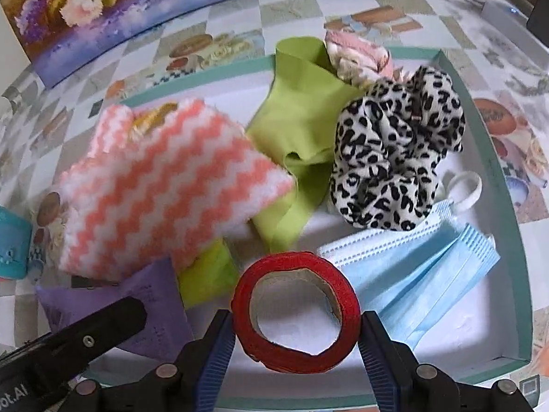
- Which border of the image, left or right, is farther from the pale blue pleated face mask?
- left
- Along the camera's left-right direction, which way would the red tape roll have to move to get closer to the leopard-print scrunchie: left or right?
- right
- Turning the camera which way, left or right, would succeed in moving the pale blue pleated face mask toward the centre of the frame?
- right
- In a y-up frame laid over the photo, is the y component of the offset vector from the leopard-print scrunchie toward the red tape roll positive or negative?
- negative
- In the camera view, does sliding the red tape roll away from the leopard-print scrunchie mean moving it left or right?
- left
